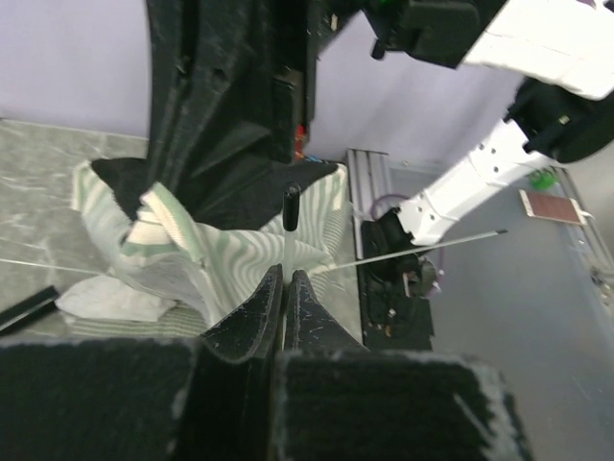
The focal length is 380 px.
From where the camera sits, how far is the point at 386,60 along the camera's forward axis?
0.644m

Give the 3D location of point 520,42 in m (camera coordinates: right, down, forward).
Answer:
(0.158, -0.140, 0.273)

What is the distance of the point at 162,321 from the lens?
19.62 inches

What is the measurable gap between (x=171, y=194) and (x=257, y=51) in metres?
0.069

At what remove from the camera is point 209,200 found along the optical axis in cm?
18.7

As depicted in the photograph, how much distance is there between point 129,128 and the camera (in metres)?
0.754

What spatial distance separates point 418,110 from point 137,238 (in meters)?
0.695

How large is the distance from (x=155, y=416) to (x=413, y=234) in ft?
1.726

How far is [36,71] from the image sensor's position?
25.46 inches

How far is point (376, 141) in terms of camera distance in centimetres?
80.6

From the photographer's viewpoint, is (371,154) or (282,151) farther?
(371,154)

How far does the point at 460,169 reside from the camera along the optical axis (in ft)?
1.539

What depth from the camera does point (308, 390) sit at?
0.031 m

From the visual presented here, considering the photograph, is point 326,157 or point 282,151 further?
point 326,157

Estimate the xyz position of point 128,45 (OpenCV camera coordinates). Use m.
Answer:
(-0.291, -0.307, 0.610)

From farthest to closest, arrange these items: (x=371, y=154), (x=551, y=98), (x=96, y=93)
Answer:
(x=371, y=154) → (x=96, y=93) → (x=551, y=98)

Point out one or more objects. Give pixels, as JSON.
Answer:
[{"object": "thin pole", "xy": [290, 214]}]

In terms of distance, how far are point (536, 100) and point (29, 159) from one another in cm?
77.3
